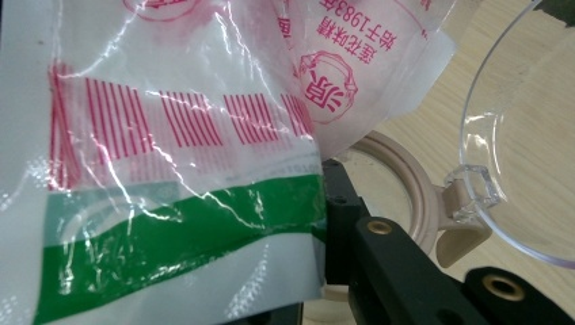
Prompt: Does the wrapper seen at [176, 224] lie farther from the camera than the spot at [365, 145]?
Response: no

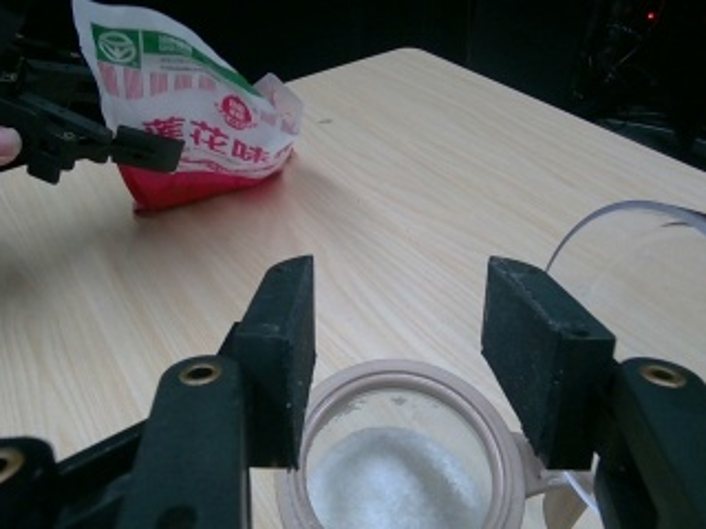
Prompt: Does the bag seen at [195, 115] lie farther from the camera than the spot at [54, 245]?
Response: no

